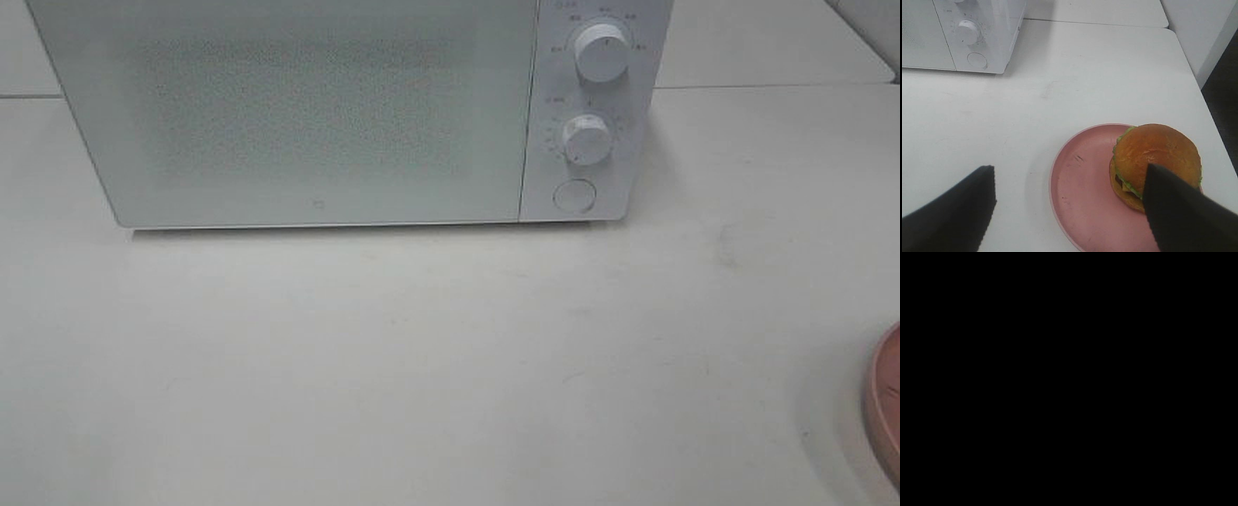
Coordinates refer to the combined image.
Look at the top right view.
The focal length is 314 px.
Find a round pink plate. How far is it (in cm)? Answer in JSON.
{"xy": [1083, 197], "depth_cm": 35.6}
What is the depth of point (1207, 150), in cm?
43.3
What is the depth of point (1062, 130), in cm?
45.0
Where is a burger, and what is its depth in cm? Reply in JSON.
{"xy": [1157, 158], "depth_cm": 27.7}
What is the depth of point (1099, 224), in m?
0.334
